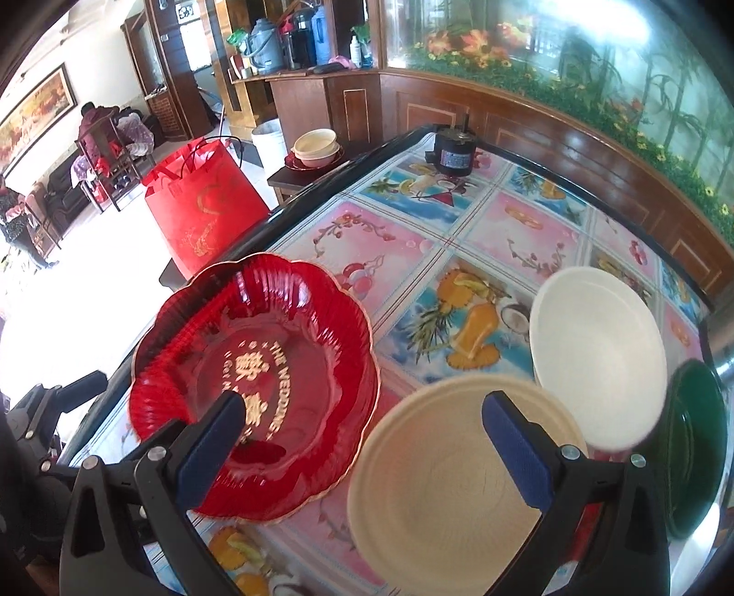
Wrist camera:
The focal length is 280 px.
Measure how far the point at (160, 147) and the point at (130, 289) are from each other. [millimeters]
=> 2900 millimeters.
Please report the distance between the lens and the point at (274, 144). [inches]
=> 55.6 inches.
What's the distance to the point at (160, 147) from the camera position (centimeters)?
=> 265.9 centimeters.
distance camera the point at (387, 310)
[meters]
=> 0.240 meters.
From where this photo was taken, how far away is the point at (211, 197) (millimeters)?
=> 445 millimeters.
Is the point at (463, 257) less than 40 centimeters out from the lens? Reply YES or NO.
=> YES.
